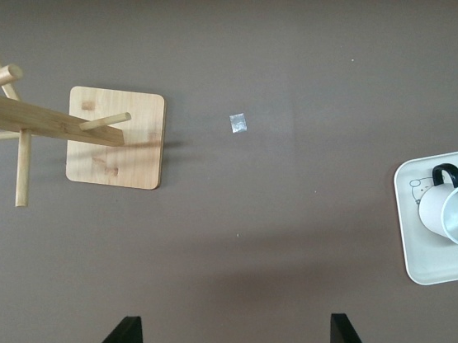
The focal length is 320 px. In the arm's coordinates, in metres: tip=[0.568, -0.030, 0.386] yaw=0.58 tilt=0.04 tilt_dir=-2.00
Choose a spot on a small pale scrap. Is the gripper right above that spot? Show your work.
Small pale scrap: pixel (238, 121)
Spot straight below the gripper: (260, 213)
Offset right in the image ≈ -0.034 m
Offset up in the image ≈ 0.154 m
Image right, in the arm's axes = (cos(yaw), sin(yaw)) = (cos(0.58), sin(0.58)) = (0.836, 0.548)
Image up, in the arm's axes = (-sin(yaw), cos(yaw)) = (-0.548, 0.836)
Move = offset right × image right + offset up × image up = -0.034 × (0.836, 0.548) + 0.154 × (-0.548, 0.836) = (-0.113, 0.110) m
Goal = tip + move = (0.568, -0.030) + (-0.113, 0.110) = (0.455, 0.080) m
Length of the move = √((-0.113)² + 0.110²) = 0.158 m
Lined up (within 0.02 m)? 0.158 ≥ 0.02, so no
